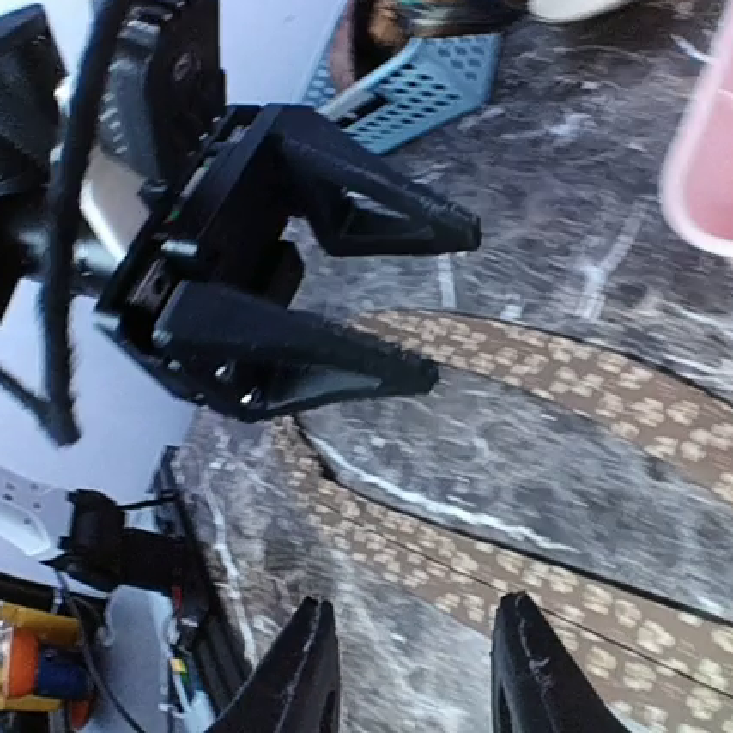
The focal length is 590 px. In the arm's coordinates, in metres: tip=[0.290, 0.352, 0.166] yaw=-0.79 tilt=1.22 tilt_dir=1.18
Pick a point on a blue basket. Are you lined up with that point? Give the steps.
Blue basket: at (438, 79)
Spot straight below the gripper: (719, 619)
Offset right in the picture: about -0.087 m
Offset up in the picture: about 0.382 m
Picture right, in the arm's axes = (cos(yaw), sin(yaw)) = (cos(-0.79), sin(-0.79)) = (0.704, -0.710)
Picture up, in the arm's axes = (-sin(yaw), cos(yaw)) = (0.710, 0.704)
Move = offset right * picture right + offset up * picture up = -0.087 * (0.704, -0.710) + 0.382 * (0.710, 0.704) = (0.210, 0.331) m
New position = tip + move = (0.290, 0.352) + (0.210, 0.331) = (0.500, 0.683) m
Distance to move = sqrt(0.210^2 + 0.331^2) = 0.392 m
Lined up (within 0.02 m)? 0.392 >= 0.02, so no
